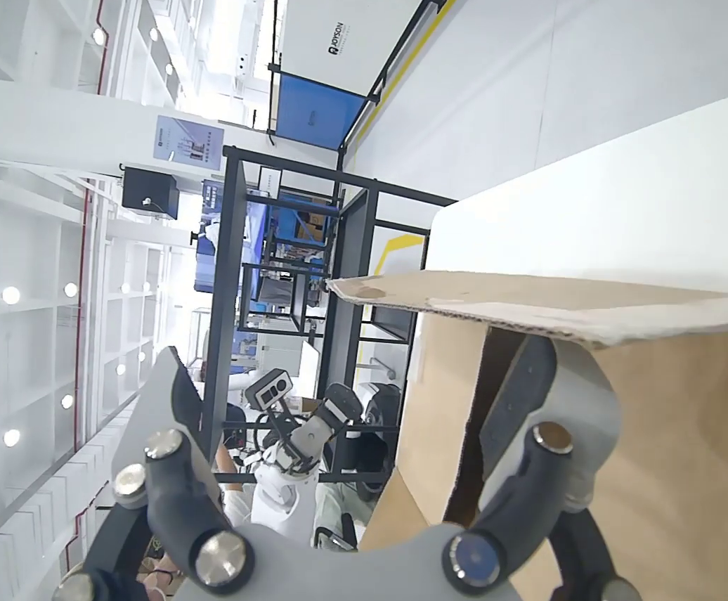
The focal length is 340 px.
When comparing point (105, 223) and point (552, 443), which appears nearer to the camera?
point (552, 443)

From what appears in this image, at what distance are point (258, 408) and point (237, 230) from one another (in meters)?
0.52

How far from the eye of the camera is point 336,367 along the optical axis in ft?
3.19

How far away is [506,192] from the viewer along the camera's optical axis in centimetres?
52.8

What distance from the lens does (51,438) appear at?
4.11 m

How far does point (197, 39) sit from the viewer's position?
4.44 metres

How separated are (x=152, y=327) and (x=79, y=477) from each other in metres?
2.19

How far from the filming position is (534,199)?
0.46m

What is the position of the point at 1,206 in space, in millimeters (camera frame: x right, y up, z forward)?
(-3910, 1011, 3371)

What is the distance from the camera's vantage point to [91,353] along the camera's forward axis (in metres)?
4.49

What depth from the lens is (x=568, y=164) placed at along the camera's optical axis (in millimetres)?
410

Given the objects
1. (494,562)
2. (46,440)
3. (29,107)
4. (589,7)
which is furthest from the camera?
(46,440)

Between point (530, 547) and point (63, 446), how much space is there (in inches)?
249.66

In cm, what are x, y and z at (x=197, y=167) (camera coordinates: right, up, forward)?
(-152.7, 119.4, 303.7)

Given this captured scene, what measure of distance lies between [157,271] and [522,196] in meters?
5.76

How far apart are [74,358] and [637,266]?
6114 millimetres

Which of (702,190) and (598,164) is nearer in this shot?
(702,190)

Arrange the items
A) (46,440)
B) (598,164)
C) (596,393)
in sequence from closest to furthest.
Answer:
(596,393) → (598,164) → (46,440)

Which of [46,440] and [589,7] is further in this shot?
[46,440]

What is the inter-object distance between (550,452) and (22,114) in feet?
14.13

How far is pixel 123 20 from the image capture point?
147.51 inches

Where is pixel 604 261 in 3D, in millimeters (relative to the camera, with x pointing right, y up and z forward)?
(251, 39, 347)

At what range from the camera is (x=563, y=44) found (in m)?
1.21
